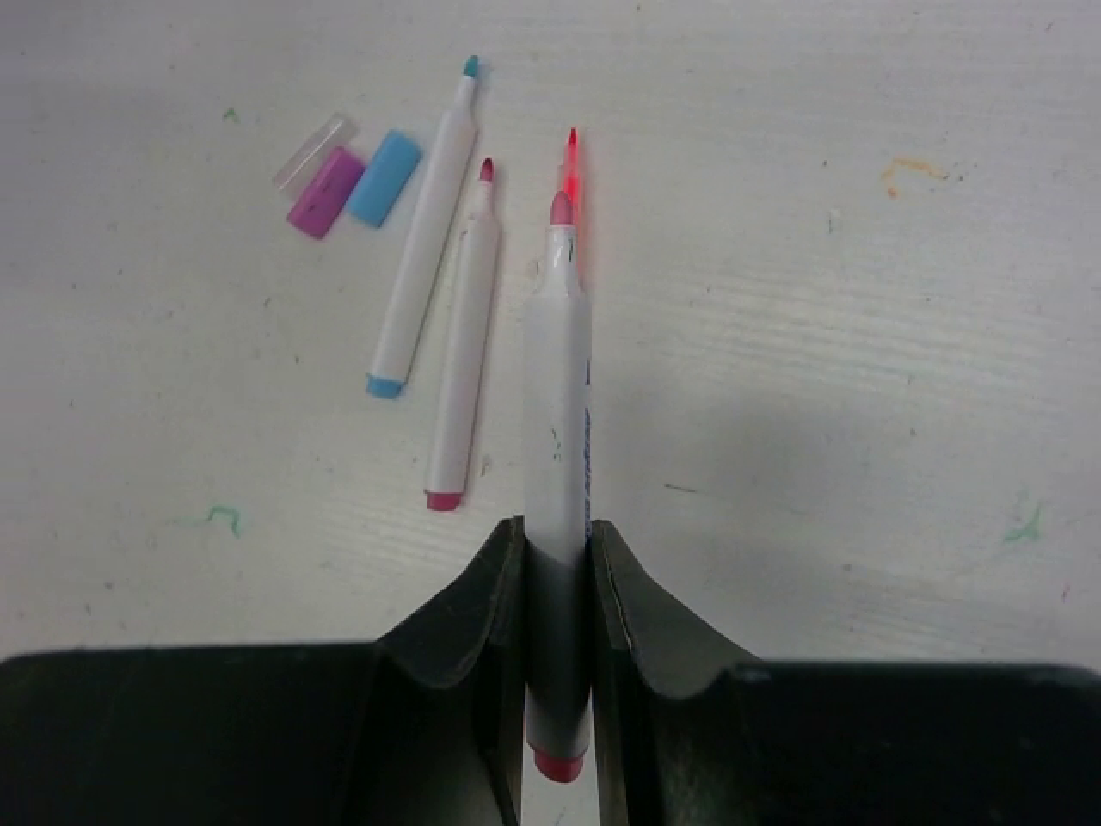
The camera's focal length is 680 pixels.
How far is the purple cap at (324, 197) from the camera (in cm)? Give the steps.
Real size ≈ 3.1 cm
Opposite edges: (302, 231), (354, 153)
Apparent size = sqrt((354 - 302)^2 + (231 - 153)^2) = 94 px
Distance = focal length * real size / apparent size = 680 * 3.1 / 94 = 22.4 cm
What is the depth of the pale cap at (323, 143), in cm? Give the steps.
Real size ≈ 3.5 cm
Opposite edges: (279, 191), (348, 118)
Apparent size = sqrt((348 - 279)^2 + (191 - 118)^2) = 100 px
Distance = focal length * real size / apparent size = 680 * 3.5 / 100 = 23.8 cm
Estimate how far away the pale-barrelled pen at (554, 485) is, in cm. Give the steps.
Real size ≈ 1.2 cm
Opposite edges: (523, 485), (588, 486)
Apparent size = sqrt((588 - 523)^2 + (486 - 485)^2) = 65 px
Distance = focal length * real size / apparent size = 680 * 1.2 / 65 = 12.6 cm
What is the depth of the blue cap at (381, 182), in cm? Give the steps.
Real size ≈ 3.2 cm
Opposite edges: (359, 221), (409, 137)
Apparent size = sqrt((409 - 359)^2 + (221 - 137)^2) = 98 px
Distance = focal length * real size / apparent size = 680 * 3.2 / 98 = 22.2 cm
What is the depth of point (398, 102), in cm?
22.4
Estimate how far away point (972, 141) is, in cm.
18.0
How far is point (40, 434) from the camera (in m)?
0.274
